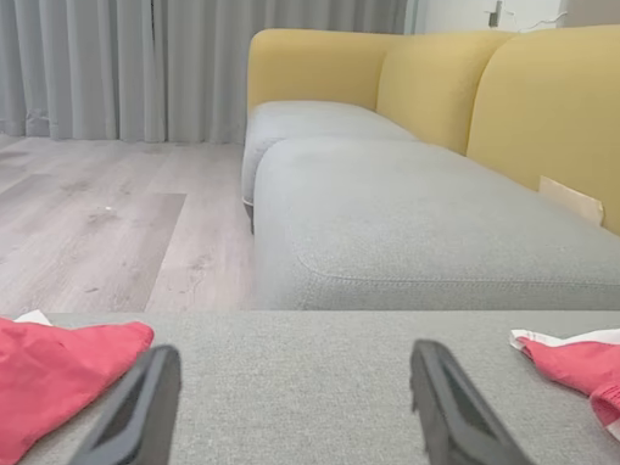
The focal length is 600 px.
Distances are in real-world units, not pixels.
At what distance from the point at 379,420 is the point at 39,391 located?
204 mm

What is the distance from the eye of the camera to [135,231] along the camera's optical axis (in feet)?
6.560

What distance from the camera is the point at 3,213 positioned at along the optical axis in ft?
7.000

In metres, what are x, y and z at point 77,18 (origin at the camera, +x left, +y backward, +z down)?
(1.388, -3.668, -1.269)

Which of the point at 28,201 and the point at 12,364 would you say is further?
the point at 28,201

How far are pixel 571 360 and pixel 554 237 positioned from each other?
50.5cm

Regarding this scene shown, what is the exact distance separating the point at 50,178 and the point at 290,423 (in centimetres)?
267.1

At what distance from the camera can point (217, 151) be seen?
11.904ft

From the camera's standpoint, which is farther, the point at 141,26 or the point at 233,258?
the point at 141,26

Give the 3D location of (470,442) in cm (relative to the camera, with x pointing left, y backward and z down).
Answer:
(-2.2, -7.9, 2.9)

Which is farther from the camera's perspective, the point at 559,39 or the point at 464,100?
the point at 464,100

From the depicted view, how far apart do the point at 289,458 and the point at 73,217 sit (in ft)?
6.556

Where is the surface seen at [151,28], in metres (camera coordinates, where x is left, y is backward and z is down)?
(0.956, -3.728, -1.222)

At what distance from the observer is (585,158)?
1.184 metres

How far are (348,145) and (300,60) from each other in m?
1.570

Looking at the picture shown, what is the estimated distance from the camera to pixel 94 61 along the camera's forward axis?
3.749m

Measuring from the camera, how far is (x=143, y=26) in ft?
12.199

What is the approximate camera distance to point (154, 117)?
3871 millimetres

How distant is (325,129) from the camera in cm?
197.5

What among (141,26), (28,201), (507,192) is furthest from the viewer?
(141,26)

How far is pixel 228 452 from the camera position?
0.321 meters

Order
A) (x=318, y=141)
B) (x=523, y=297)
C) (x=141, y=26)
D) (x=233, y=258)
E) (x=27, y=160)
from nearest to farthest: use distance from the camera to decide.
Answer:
(x=523, y=297), (x=318, y=141), (x=233, y=258), (x=27, y=160), (x=141, y=26)

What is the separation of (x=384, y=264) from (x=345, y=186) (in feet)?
1.157
